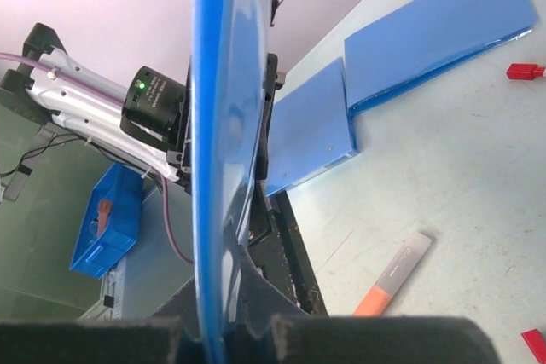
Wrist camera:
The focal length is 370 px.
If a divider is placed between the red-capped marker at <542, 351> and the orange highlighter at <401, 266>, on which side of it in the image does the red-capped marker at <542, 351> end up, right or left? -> Right
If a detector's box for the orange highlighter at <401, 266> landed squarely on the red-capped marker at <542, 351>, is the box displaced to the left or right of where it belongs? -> Right
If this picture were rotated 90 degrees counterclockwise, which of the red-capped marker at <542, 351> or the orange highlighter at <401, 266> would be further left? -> The orange highlighter
